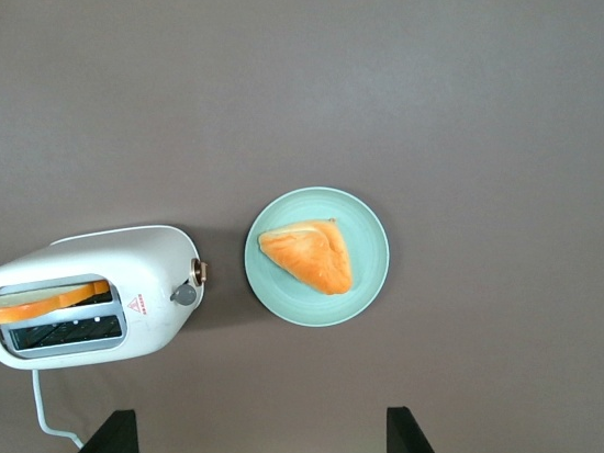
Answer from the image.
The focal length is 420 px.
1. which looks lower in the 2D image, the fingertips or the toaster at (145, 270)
the fingertips
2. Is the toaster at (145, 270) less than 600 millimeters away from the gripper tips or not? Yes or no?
yes
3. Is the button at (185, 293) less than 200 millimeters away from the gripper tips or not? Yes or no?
no
